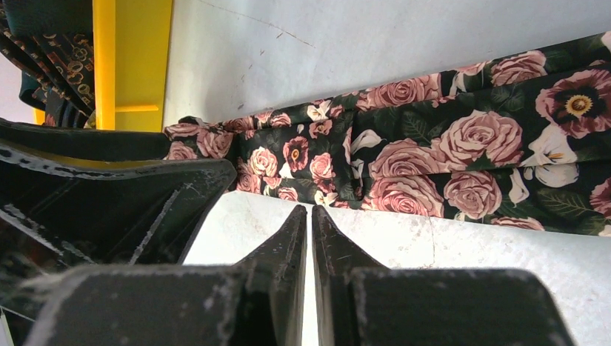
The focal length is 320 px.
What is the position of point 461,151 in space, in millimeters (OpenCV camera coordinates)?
(65, -9, 132)

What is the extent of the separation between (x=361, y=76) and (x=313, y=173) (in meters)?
0.060

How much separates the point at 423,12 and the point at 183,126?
161mm

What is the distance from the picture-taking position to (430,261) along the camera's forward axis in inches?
6.47

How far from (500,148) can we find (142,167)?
0.143m

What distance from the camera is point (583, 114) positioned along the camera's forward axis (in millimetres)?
106

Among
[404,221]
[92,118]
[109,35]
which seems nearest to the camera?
[404,221]

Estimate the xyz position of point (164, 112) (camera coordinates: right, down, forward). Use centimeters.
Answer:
(-14.1, -6.0, 32.1)

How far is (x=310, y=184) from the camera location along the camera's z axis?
0.649ft

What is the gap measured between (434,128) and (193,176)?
0.113 metres

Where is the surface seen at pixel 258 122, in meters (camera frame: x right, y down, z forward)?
(-0.033, -0.035, 0.223)

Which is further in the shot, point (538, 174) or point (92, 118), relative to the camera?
point (92, 118)

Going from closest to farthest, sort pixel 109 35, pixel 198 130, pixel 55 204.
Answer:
pixel 55 204 < pixel 198 130 < pixel 109 35

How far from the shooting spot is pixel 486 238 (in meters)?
0.144

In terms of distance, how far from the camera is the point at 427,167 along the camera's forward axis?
14.2 cm

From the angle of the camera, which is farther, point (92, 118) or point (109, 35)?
point (92, 118)

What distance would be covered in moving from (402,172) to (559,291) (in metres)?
0.080

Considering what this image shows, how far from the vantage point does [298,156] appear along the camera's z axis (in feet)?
0.638

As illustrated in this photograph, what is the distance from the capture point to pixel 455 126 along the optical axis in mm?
133

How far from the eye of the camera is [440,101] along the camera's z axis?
0.138 metres

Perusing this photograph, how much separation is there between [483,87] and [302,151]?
3.98 inches

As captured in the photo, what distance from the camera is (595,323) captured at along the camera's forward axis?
123 mm

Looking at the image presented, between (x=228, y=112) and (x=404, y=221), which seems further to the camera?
(x=228, y=112)
